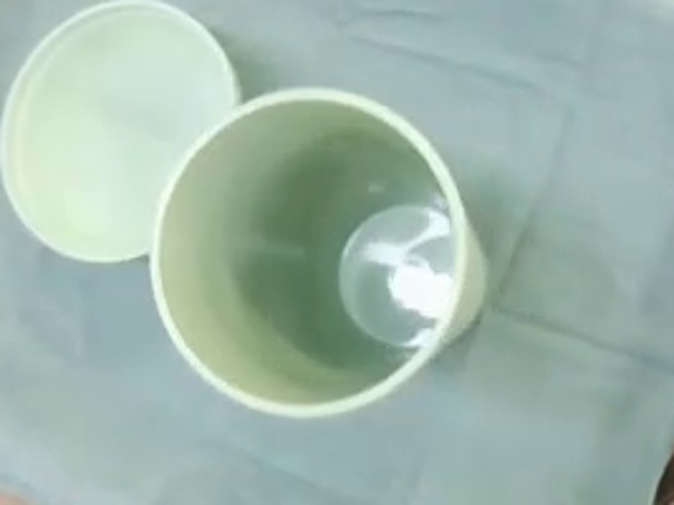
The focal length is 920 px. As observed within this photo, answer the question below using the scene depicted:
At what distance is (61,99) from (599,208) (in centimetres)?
24.0

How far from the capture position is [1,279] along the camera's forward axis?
0.44m

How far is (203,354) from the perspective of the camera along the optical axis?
0.25m

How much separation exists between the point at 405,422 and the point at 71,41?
22.3cm

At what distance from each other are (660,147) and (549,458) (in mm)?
139

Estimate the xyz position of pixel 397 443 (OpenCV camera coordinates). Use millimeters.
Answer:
(26, 82, 388)

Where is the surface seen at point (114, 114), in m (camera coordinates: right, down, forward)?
(-0.100, -0.063, 0.404)

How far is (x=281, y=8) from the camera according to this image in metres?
0.41

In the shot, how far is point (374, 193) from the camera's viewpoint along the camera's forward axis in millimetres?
371

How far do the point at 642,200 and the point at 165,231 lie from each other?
210 mm

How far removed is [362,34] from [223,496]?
8.45 inches

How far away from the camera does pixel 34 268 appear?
441 mm

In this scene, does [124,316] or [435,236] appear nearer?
[435,236]

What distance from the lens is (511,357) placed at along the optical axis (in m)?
0.38

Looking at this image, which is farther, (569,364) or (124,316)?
(124,316)

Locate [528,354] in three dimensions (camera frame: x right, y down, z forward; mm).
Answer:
(80, 42, 376)

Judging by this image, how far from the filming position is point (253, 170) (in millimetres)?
279

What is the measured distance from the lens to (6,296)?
44.2 cm

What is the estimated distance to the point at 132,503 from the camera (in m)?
0.40

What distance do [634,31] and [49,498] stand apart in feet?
1.13
